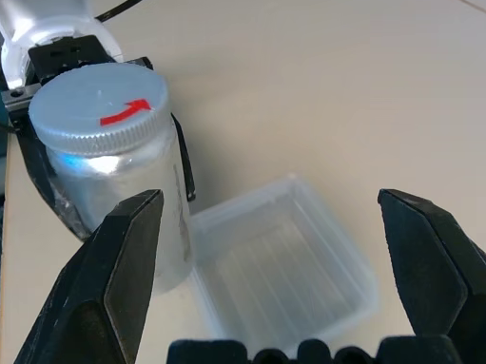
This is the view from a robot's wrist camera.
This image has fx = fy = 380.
Q: how wide the grey cap is in centimeters? Tell me briefly.
A: It's about 4.9 centimetres across.
Q: Where along the depth axis is the grey cap, counting from the camera in centimeters? Tell me briefly.
A: It's about 13.4 centimetres away.
Q: Quick check: how far is the grey cap seen at column 99, row 109 from the small red arrow seen at column 139, row 105 in centimeters? Tell me briefly.
A: They're about 1.4 centimetres apart.
